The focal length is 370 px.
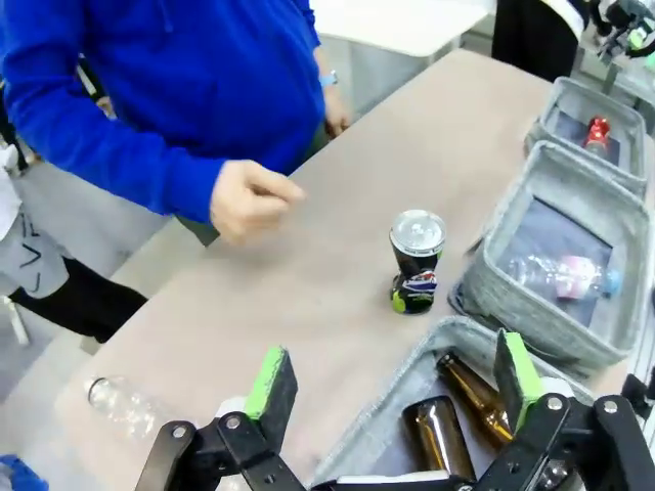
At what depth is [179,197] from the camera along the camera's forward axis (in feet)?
1.30

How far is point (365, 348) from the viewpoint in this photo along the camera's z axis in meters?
0.42

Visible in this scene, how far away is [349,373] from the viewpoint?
40.7 centimetres

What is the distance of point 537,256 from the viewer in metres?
0.47

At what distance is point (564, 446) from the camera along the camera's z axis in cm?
7.9

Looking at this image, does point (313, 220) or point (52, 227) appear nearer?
point (313, 220)

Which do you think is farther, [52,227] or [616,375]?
[52,227]

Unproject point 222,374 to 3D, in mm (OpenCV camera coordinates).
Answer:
(-126, 148, 414)

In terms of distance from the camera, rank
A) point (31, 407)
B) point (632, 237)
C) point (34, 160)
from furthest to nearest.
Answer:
point (34, 160), point (31, 407), point (632, 237)

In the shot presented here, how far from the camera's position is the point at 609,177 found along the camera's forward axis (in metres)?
0.47

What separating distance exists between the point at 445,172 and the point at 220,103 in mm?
370

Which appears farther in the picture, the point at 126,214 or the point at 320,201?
the point at 126,214

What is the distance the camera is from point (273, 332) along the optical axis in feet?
1.45

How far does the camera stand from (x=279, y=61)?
503 mm

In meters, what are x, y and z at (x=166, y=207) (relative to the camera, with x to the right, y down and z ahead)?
(-0.191, -0.052, 0.409)

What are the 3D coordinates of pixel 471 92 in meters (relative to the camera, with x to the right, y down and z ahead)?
(0.319, -0.353, 0.733)

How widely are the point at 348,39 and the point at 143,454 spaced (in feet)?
3.63

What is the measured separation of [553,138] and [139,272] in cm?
176.8

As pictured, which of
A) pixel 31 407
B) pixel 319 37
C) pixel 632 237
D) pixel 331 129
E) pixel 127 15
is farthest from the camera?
pixel 31 407

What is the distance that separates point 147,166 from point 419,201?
15.12 inches

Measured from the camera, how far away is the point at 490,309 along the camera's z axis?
0.38 m

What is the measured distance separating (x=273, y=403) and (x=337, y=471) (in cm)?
28.2

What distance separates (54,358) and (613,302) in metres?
1.94
